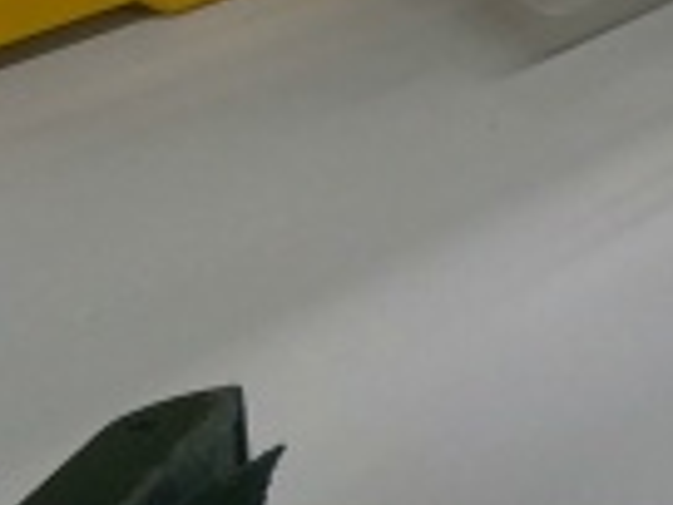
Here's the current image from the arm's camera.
(1) Depth to the spot at (274, 111), please. Use metres. Reply in plain English.
Solution: The depth is 0.305 m.
(2) Check: the spot at (432, 353) nearer than 0.5 m to camera? Answer yes or no.
Solution: yes
(3) whats closer to the camera the spot at (497, 210) or the spot at (536, 438)
Reply in plain English.
Solution: That would be the spot at (536, 438).
(4) From the camera, how far is the spot at (482, 299) in metres? Reply in plain English.
Solution: About 0.256 m.
